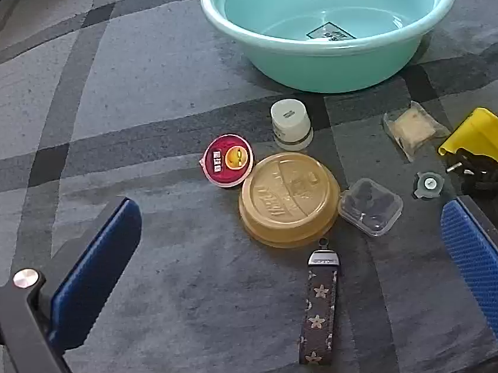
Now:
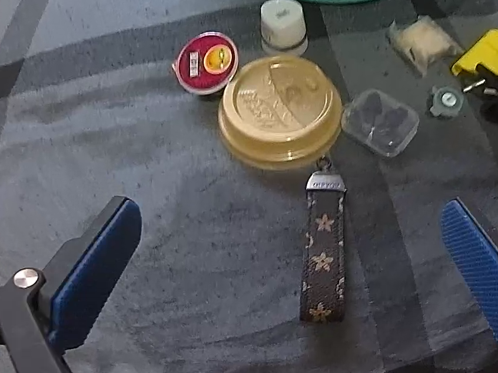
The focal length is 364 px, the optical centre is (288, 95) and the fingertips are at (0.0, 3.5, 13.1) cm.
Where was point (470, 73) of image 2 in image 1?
[453, 154]
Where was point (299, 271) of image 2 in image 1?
[300, 327]
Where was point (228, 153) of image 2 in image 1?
[247, 236]
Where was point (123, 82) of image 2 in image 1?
[159, 173]
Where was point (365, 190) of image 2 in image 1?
[356, 264]
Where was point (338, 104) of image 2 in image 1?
[336, 193]
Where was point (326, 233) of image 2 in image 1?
[322, 299]
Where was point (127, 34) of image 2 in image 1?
[158, 126]
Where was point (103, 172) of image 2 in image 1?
[147, 249]
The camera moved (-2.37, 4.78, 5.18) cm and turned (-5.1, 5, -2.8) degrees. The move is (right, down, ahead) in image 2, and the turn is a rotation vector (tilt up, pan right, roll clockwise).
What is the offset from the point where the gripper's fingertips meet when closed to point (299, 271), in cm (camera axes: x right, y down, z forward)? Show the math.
In image 1: (300, 327)
Lens distortion: large, but it mostly cancels out here
Corrected for the turn = (300, 327) rotated by (5.1, -5, 2.8) degrees = (258, 284)
Shift in x = 258 - 299 = -41 px
Pixels from centre = 258 - 288 = -30 px
Depth = (focal length × move right - pixels from centre × move ahead) / shift = (364 × (-2.37) - (-30) × 5.18) / (-41) = (-862.68 - (-155.4)) / (-41) = -707.28 / (-41) = 17.3 cm
Right of the camera ≈ 0.6 cm
Down from the camera ≈ 9.1 cm
From the fingertips = (right, down, depth) - fingertips = (0.6, 9.1, 17.3) - (0.0, 3.5, 13.1) = (0.6, 5.6, 4.2) cm
Between the fingers? no
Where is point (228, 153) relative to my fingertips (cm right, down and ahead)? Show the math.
In image 1: (247, 236)
Lens distortion: too large to triangulate
Depth ≈ 23.0 cm
Right of the camera = (x - centre x) × depth / focal length = (228 - 288) × 23.0 / 364 = -3.8 cm
Down from the camera = (y - centre y) × depth / focal length = (153 - 95) × 23.0 / 364 = 3.7 cm
From the fingertips = (right, down, depth) - fingertips = (-3.8, 3.7, 23.0) - (0.0, 3.5, 13.1) = (-3.8, 0.2, 9.9) cm
Between the fingers? no
